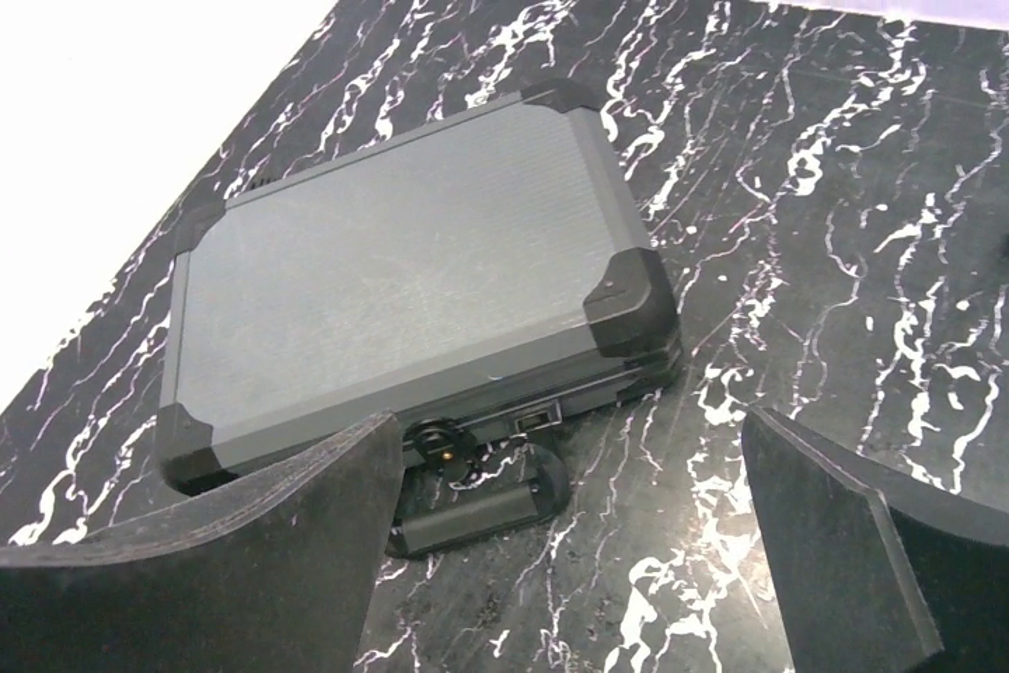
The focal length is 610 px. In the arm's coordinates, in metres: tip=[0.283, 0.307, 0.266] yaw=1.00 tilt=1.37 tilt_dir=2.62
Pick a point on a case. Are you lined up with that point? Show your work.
Case: at (429, 281)
Where the gripper would land, going straight down: (669, 564)
Error right in the image ≈ -0.122 m
Error up in the image ≈ 0.152 m
Image right, in the arm's axes = (cos(yaw), sin(yaw)) = (cos(1.00), sin(1.00)) = (0.540, 0.841)
Image up, in the arm's axes = (-sin(yaw), cos(yaw)) = (-0.841, 0.540)
Move = error right * image right + error up * image up = -0.122 * (0.540, 0.841) + 0.152 * (-0.841, 0.540) = (-0.194, -0.021) m
Target = tip + move = (0.283, 0.307) + (-0.194, -0.021) = (0.089, 0.286) m
Length of the move = sqrt((-0.194)^2 + (-0.021)^2) = 0.195 m
Lined up (within 0.02 m)? 0.195 >= 0.02, so no
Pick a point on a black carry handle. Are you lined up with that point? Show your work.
Black carry handle: at (524, 504)
Where the gripper would land, going straight down: (669, 564)
Error right in the image ≈ -0.085 m
Error up in the image ≈ 0.037 m
Image right, in the arm's axes = (cos(yaw), sin(yaw)) = (cos(1.00), sin(1.00)) = (0.540, 0.841)
Image up, in the arm's axes = (-sin(yaw), cos(yaw)) = (-0.841, 0.540)
Move = error right * image right + error up * image up = -0.085 * (0.540, 0.841) + 0.037 * (-0.841, 0.540) = (-0.077, -0.052) m
Target = tip + move = (0.283, 0.307) + (-0.077, -0.052) = (0.206, 0.255) m
Length of the move = sqrt((-0.077)^2 + (-0.052)^2) = 0.093 m
Lined up (within 0.02 m)? 0.093 >= 0.02, so no
